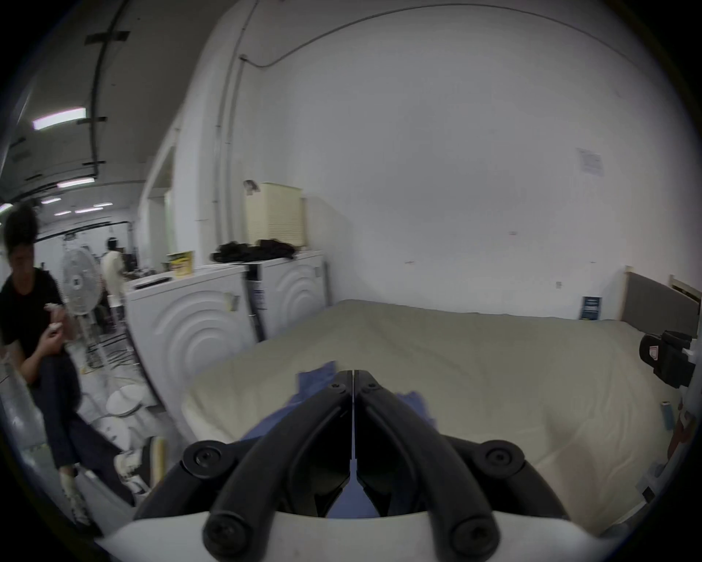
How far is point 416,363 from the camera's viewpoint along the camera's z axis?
66.4 cm

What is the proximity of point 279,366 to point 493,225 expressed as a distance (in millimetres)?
1312

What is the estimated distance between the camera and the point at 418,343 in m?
0.811

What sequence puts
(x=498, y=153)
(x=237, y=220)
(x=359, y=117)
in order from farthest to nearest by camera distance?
(x=237, y=220)
(x=359, y=117)
(x=498, y=153)

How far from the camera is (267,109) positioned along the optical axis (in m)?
1.729

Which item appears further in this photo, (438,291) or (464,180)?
(438,291)

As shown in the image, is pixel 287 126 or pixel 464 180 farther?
pixel 287 126

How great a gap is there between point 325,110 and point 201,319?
72.43 inches

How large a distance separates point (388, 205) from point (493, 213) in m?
0.690

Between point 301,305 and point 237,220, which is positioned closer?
point 301,305

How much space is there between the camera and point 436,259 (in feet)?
4.099

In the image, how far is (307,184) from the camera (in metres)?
1.682

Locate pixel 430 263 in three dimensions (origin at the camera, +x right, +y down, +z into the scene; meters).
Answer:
(0.515, -0.118, 1.276)

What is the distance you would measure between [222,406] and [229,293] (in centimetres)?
46.7

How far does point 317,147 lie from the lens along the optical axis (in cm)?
153.5

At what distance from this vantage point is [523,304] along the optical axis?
0.979m

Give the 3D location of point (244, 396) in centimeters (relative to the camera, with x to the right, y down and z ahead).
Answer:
(-33.3, 35.5, 52.7)

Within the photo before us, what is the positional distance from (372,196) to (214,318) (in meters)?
1.235

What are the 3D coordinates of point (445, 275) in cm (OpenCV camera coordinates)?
(60.0, -4.2, 123.6)

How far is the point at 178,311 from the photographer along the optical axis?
0.615 metres

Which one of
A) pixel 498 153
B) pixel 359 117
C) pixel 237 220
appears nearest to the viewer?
pixel 498 153

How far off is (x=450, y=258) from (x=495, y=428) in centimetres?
103.1

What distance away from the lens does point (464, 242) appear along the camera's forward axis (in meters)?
1.129
